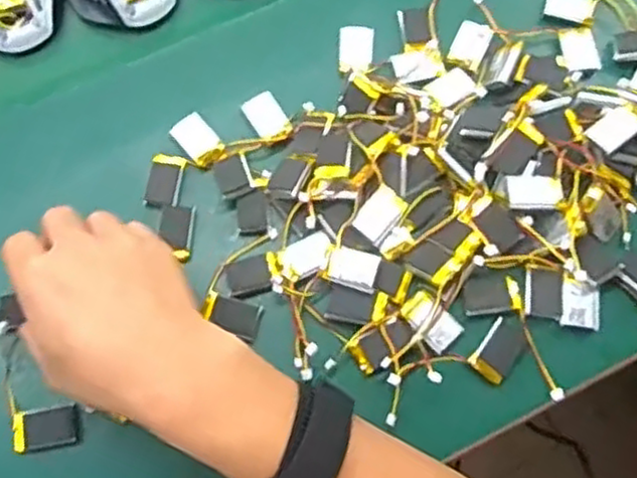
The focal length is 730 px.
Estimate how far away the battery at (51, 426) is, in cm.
39.2
